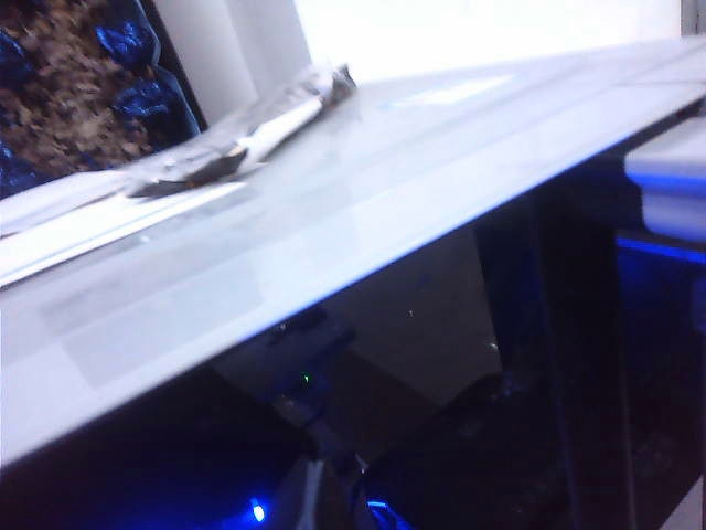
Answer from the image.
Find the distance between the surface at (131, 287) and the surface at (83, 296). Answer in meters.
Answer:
Approx. 0.012m.
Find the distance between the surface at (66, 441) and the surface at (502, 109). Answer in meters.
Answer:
Approx. 0.146m.
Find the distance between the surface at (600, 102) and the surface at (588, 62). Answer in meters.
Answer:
Approx. 0.070m.
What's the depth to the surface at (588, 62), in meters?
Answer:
Approx. 0.196m.
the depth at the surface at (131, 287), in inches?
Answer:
Approx. 4.0in.
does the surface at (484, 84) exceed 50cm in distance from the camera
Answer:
Nope.
